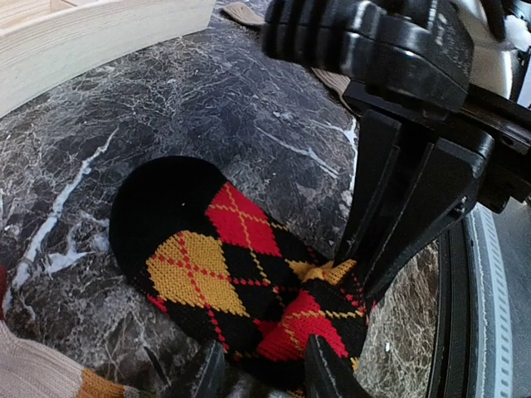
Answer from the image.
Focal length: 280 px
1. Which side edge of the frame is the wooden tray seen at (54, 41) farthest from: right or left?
right
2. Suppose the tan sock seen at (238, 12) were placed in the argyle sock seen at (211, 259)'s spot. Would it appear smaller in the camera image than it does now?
no
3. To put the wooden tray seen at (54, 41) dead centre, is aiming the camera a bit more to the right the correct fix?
no
